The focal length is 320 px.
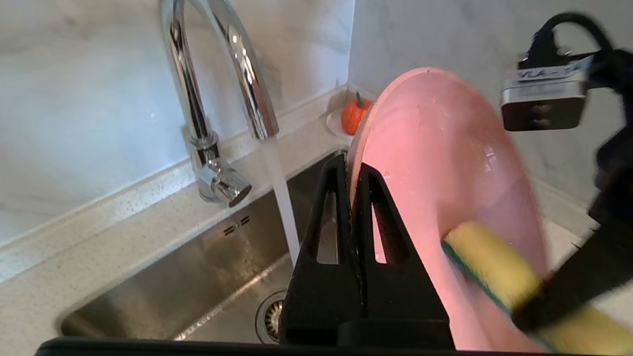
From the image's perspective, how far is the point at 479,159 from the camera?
21.2 centimetres

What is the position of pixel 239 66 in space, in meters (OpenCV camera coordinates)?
(-0.058, -0.087, 0.242)

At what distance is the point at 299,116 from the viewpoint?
667 mm

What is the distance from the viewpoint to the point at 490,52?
1.575 ft

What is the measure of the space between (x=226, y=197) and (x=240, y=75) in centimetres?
24.4

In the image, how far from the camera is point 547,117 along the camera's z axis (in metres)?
0.18

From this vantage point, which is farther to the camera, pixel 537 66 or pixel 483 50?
pixel 483 50

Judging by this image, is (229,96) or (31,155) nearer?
(31,155)

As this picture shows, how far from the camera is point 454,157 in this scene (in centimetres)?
20.4

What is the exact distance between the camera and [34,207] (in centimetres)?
40.8

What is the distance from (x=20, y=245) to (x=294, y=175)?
397 mm

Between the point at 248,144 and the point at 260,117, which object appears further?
the point at 248,144

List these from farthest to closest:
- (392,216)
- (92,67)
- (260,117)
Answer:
(92,67), (260,117), (392,216)

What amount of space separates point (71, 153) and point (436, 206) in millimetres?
439

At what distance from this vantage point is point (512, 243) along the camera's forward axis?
21.2cm

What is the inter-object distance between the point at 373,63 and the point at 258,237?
16.24 inches

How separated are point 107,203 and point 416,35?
560 millimetres

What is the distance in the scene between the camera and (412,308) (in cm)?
7.4

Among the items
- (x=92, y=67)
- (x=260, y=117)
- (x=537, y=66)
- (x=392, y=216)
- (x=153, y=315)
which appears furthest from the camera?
(x=153, y=315)

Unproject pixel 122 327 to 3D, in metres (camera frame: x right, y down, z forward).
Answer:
(-0.292, 0.217, 0.485)

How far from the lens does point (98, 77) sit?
15.12 inches

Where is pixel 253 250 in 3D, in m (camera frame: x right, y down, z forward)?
(-0.123, 0.131, 0.628)

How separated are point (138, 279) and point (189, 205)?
5.11 inches
